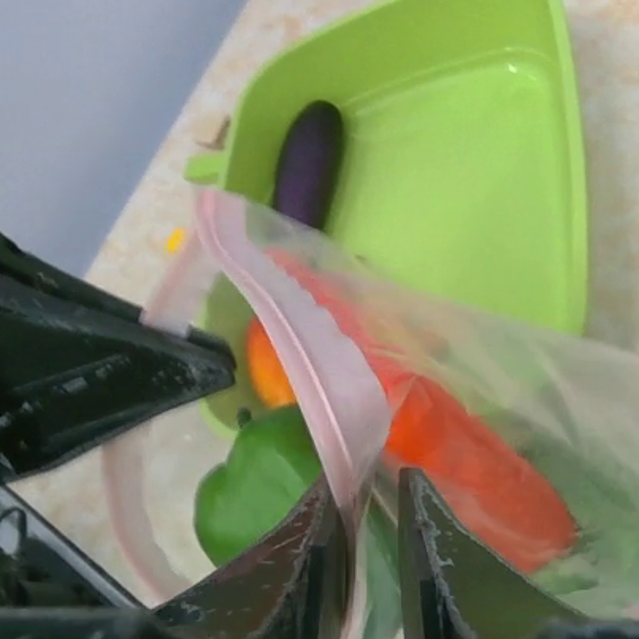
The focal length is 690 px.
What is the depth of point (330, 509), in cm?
11.8
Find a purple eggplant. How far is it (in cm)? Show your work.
Location: (313, 143)
Edge pixels: (279, 155), (337, 169)
Apparent size = √((337 - 279)² + (169 - 155)²) = 60 px
Actual size ≈ 5.1 cm
Distance = focal length × actual size / apparent size = 690 × 5.1 / 60 = 58.6 cm
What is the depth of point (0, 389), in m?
0.219
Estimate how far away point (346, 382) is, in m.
0.152
